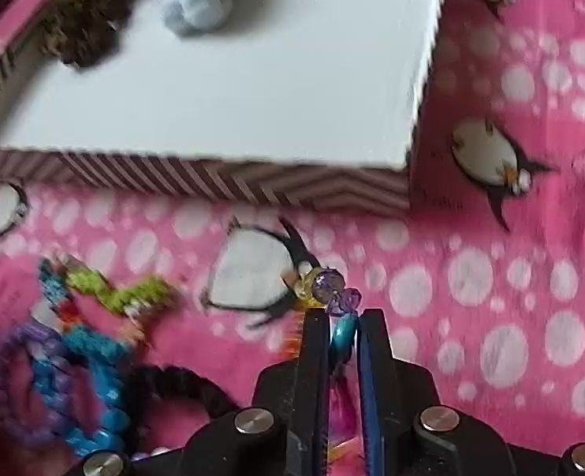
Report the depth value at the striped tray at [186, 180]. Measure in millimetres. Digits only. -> 219
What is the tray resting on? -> The tray is resting on pink fabric printed with penguins and pale spots.
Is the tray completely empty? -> No, there are a couple of bunched-up items in it.
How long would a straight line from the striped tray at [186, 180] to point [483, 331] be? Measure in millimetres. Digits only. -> 144
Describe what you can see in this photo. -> A black gripper reaches in from the bottom, with a string of colourful beads at its jaws. To the left are several colourful bands, some of them beaded, on pink penguin-patterned fabric. At the top is a white tray with striped sides, holding a dark brown bunched item and a pale grey one.
